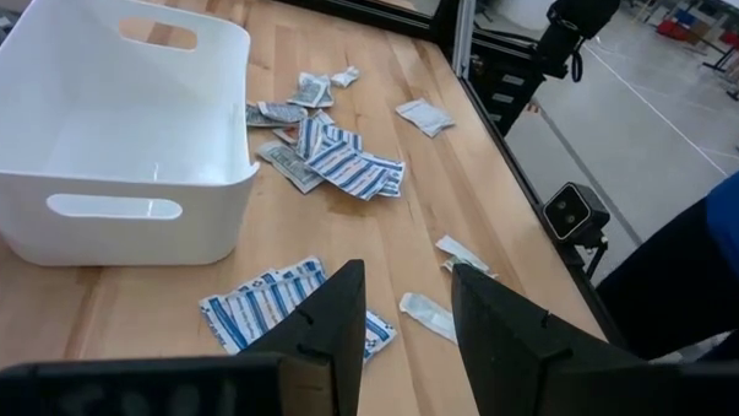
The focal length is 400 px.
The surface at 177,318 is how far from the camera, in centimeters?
The surface at 177,318 lies at roughly 23.1cm from the camera.
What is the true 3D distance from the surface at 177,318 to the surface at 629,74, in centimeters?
Straight-line distance, the surface at 177,318 to the surface at 629,74: 436.7cm.
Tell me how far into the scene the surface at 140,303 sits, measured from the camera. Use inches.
The camera is separated from the surface at 140,303 by 9.1in.
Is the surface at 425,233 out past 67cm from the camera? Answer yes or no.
No
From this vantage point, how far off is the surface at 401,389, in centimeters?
From the viewpoint of this photo, the surface at 401,389 is 24.3cm away.
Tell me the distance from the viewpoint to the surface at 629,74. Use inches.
In camera coordinates, the surface at 629,74 has a depth of 140.6in.
